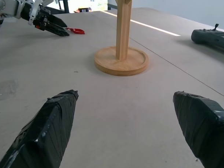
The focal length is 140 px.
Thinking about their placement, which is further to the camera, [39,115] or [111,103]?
[111,103]

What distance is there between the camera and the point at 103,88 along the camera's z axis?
25.6 cm

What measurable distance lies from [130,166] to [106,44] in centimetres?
33.3

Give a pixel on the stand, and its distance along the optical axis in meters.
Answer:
[122, 18], 0.273 meters

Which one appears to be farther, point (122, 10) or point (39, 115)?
point (122, 10)

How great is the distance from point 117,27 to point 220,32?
1.040 feet

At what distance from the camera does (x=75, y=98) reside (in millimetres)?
100

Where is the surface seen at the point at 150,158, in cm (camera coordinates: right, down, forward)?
(4.3, 8.1, 15.8)

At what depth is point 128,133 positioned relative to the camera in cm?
18.3

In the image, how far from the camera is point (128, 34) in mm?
296

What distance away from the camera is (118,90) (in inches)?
9.87

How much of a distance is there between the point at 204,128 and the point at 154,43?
0.396 meters

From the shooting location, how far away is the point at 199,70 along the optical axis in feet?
1.010

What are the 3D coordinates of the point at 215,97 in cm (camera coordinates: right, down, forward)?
(17.2, 2.2, 24.1)

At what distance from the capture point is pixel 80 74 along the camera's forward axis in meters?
0.290

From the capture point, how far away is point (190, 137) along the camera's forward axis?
0.080 meters

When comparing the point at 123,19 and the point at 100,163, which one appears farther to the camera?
the point at 123,19

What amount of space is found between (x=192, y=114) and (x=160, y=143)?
10.9cm
